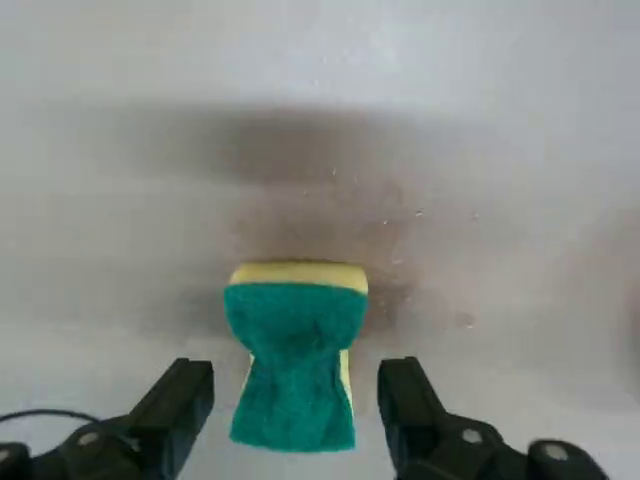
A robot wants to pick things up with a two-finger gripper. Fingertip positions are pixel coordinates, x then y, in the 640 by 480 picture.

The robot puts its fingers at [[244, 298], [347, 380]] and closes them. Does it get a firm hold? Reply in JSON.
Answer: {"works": false, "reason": "too_narrow"}

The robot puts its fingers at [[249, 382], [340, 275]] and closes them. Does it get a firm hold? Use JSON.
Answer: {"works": false, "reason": "too_narrow"}

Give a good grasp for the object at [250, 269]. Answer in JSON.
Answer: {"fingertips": [[229, 339], [367, 342]]}

